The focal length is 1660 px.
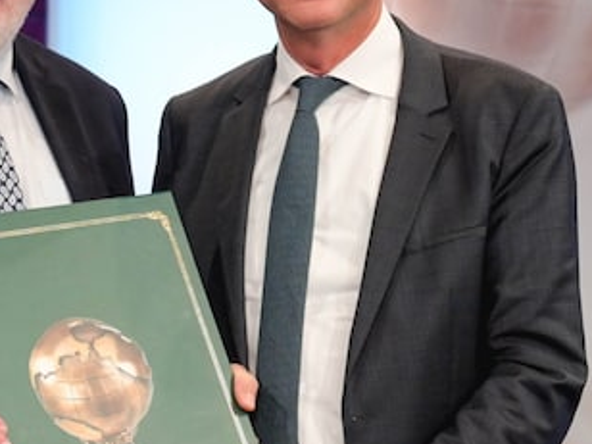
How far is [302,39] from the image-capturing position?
238 cm

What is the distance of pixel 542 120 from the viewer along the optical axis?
2302 mm

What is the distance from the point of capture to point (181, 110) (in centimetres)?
257

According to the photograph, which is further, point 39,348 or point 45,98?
point 45,98

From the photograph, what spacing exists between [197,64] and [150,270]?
1.89 m

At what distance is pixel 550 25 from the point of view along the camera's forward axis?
4067 millimetres

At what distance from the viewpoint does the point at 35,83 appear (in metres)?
2.52

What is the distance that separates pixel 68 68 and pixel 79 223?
531mm

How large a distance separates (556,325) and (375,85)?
0.42m

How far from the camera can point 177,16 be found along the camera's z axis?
4.00 metres

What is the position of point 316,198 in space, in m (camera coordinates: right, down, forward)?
(0.03, -0.03, 2.29)

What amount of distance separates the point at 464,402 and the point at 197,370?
37 cm

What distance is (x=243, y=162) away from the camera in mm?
2387

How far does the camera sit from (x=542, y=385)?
2223mm

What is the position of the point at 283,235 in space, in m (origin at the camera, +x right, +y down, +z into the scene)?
(-0.02, 0.02, 2.26)

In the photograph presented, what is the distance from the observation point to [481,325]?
2.28 m

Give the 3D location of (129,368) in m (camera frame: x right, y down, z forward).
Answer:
(-0.21, 0.19, 2.10)

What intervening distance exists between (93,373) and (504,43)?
222cm

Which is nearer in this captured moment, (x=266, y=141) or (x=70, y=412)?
(x=70, y=412)

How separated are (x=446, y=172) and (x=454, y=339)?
0.74 ft
